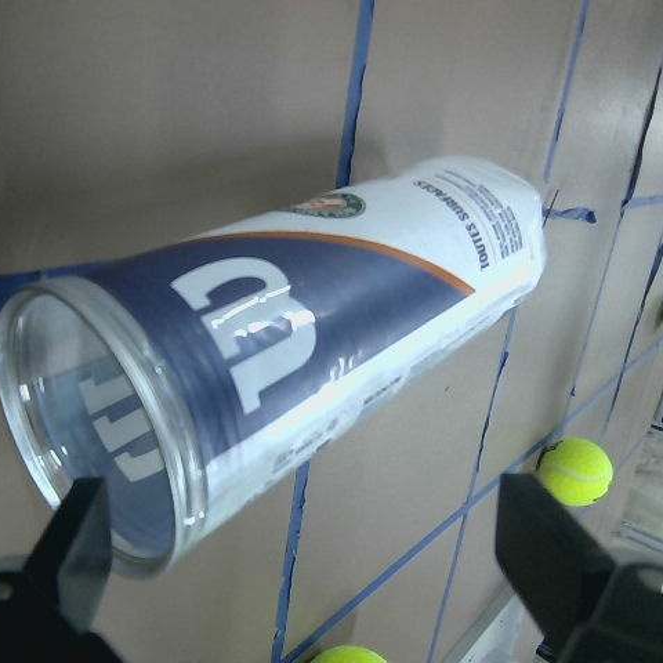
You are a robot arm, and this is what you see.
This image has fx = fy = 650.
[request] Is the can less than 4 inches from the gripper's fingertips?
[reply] yes
